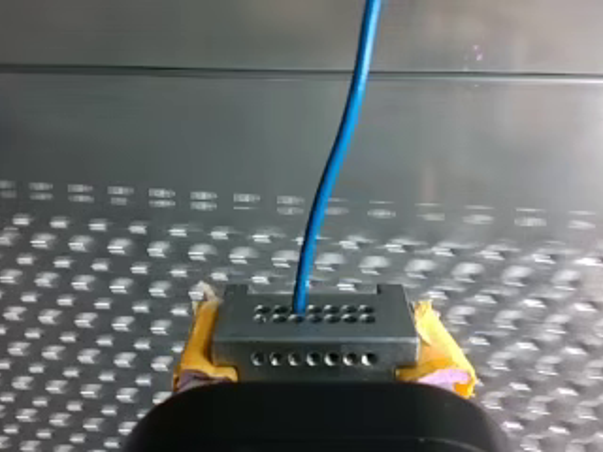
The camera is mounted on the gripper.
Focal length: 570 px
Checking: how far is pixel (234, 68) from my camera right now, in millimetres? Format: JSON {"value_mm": 238}
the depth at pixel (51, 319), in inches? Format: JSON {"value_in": 11.3}
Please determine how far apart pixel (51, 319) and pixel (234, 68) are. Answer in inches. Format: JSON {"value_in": 6.2}
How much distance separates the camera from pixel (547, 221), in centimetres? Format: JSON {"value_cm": 23.1}
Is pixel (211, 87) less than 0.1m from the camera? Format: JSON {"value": false}
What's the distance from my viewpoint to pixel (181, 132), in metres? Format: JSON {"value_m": 0.249}
